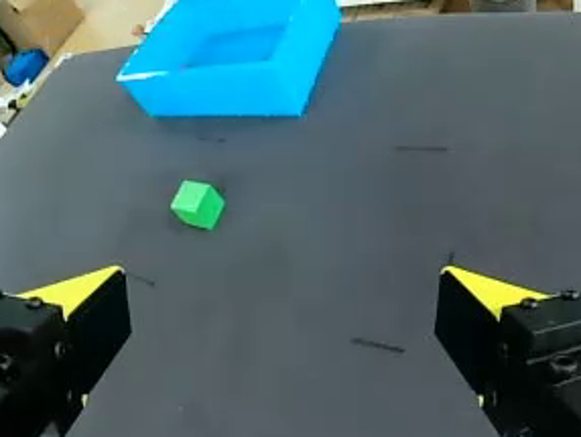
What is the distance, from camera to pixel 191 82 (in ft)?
1.357

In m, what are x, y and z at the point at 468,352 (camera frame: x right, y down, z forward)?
(0.043, 0.035, 0.097)

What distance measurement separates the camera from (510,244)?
26.5 centimetres

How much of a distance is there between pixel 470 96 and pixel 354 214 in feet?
0.478

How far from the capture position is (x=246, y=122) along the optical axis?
0.435 metres

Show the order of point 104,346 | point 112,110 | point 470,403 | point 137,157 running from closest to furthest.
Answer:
point 104,346, point 470,403, point 137,157, point 112,110

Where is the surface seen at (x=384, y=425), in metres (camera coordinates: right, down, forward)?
(0.056, 0.132, 0.243)

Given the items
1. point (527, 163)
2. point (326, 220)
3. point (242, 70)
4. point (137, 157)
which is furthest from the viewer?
point (137, 157)

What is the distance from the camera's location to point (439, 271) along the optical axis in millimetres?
279

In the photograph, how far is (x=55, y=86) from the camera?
70.7 centimetres

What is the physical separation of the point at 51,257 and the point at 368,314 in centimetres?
36.6

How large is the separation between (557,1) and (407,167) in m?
1.458

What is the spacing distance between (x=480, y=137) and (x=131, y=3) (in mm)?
3126

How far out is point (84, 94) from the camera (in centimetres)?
63.3

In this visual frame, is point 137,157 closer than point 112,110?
Yes

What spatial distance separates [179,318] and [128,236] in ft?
0.394

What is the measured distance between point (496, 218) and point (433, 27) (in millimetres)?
235

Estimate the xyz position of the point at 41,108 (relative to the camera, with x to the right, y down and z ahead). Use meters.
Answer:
(-0.461, -0.179, 0.679)

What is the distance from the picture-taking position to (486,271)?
26.4 centimetres

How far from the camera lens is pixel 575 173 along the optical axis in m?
0.265

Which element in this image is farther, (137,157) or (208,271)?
(137,157)

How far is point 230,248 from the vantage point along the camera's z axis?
360mm

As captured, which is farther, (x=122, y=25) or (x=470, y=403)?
(x=122, y=25)
